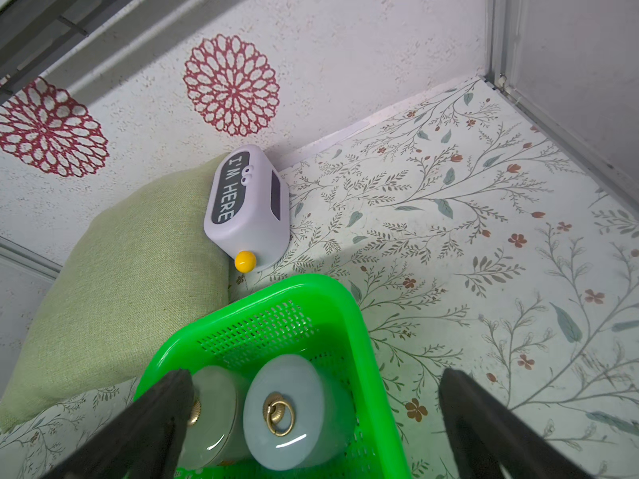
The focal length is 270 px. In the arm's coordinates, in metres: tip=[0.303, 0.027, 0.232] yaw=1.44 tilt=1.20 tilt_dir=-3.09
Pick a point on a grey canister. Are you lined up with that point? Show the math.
Grey canister: pixel (298, 404)
Where the gripper would land if it went straight down: (382, 422)
Offset right in the image ≈ -0.069 m
Offset up in the image ≈ 0.016 m
Image right, in the arm's axes = (cos(yaw), sin(yaw)) = (cos(1.44), sin(1.44)) = (0.130, 0.991)
Image up, in the arm's axes = (-sin(yaw), cos(yaw)) = (-0.991, 0.130)
Move = offset right * image right + offset up * image up = -0.069 * (0.130, 0.991) + 0.016 * (-0.991, 0.130) = (-0.025, -0.066) m
Goal = tip + move = (0.303, 0.027) + (-0.025, -0.066) = (0.278, -0.039) m
Length of the move = sqrt((-0.025)^2 + (-0.066)^2) = 0.071 m
Lined up (within 0.02 m)? 0.071 >= 0.02, so no
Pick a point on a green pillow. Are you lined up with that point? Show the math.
Green pillow: pixel (141, 280)
Where the gripper would land if it went straight down: (382, 422)
Offset right in the image ≈ -0.320 m
Offset up in the image ≈ 0.173 m
Image right, in the arm's axes = (cos(yaw), sin(yaw)) = (cos(1.44), sin(1.44)) = (0.130, 0.991)
Image up, in the arm's axes = (-sin(yaw), cos(yaw)) = (-0.991, 0.130)
Move = offset right * image right + offset up * image up = -0.320 * (0.130, 0.991) + 0.173 * (-0.991, 0.130) = (-0.213, -0.295) m
Goal = tip + move = (0.303, 0.027) + (-0.213, -0.295) = (0.090, -0.268) m
Length of the move = sqrt((-0.213)^2 + (-0.295)^2) = 0.364 m
Lined up (within 0.02 m)? 0.364 >= 0.02, so no
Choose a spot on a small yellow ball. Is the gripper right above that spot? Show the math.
Small yellow ball: pixel (245, 262)
Where the gripper would land if it went straight down: (382, 422)
Offset right in the image ≈ -0.184 m
Offset up in the image ≈ 0.196 m
Image right, in the arm's axes = (cos(yaw), sin(yaw)) = (cos(1.44), sin(1.44)) = (0.130, 0.991)
Image up, in the arm's axes = (-sin(yaw), cos(yaw)) = (-0.991, 0.130)
Move = offset right * image right + offset up * image up = -0.184 * (0.130, 0.991) + 0.196 * (-0.991, 0.130) = (-0.218, -0.157) m
Goal = tip + move = (0.303, 0.027) + (-0.218, -0.157) = (0.085, -0.130) m
Length of the move = sqrt((-0.218)^2 + (-0.157)^2) = 0.269 m
Lined up (within 0.02 m)? 0.269 >= 0.02, so no
